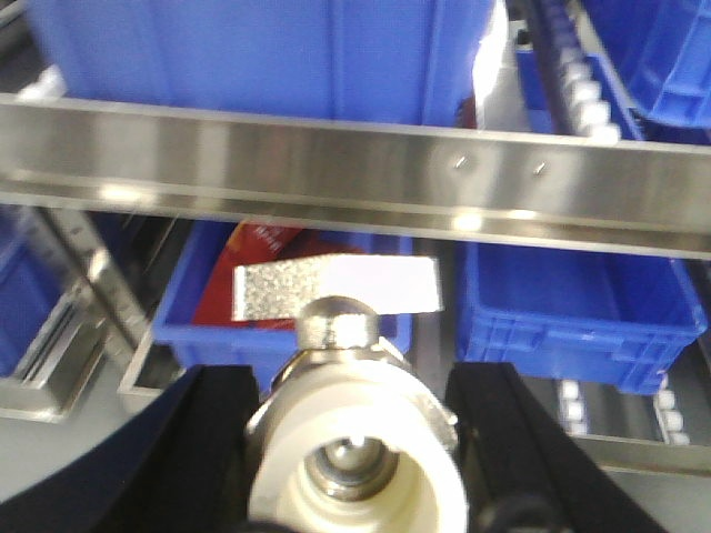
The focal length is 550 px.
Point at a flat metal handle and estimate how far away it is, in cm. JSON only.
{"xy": [337, 285], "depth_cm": 11.7}
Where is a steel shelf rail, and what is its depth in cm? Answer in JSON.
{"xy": [356, 168], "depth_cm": 43.1}
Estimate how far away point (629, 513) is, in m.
0.069
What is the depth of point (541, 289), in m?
0.994
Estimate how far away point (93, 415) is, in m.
0.997
